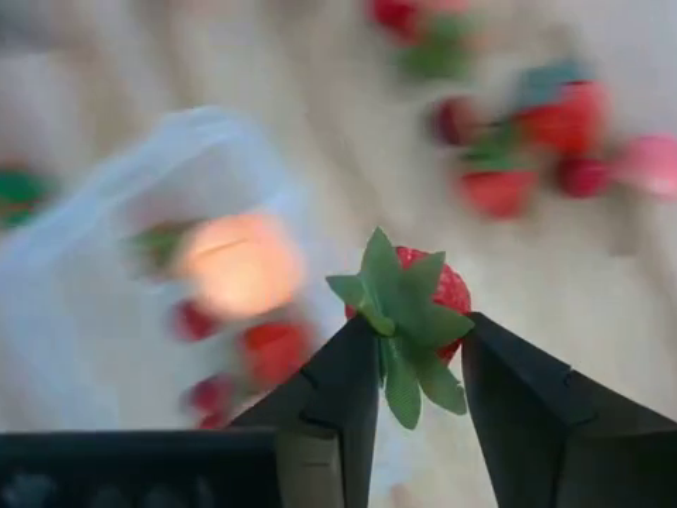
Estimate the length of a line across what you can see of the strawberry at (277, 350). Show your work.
True size ~ 3.6 cm
Edges: (250, 362), (310, 337)
Apparent size = sqrt((310 - 250)**2 + (362 - 337)**2) = 65 px
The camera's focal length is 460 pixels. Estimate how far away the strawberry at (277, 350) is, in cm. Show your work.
Distance = focal length * true size / apparent size = 460 * 3.6 / 65 = 25.5 cm
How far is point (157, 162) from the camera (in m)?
0.263
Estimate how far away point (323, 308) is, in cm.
24.8
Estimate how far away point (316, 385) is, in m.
0.069
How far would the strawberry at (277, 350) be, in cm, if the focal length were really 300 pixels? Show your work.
Distance = focal length * true size / apparent size = 300 * 3.6 / 65 = 16.6 cm
